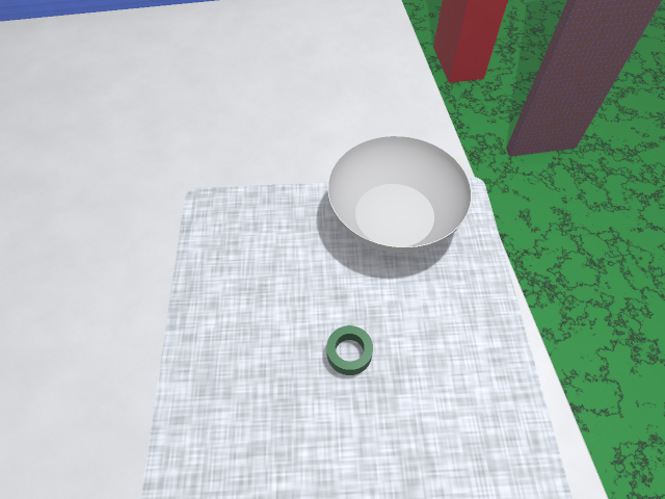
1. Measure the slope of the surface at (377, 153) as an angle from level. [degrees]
62°
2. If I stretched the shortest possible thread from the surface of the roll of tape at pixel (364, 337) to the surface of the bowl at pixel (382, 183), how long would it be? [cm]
10 cm
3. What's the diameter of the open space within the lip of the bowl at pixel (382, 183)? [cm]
18 cm
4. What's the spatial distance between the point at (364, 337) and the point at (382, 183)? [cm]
24 cm
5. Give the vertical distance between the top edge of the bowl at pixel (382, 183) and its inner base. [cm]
6 cm
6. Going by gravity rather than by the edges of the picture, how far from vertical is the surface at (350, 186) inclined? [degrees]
40°
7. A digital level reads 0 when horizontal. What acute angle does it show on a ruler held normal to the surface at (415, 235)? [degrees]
90°
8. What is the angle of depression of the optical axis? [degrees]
58°
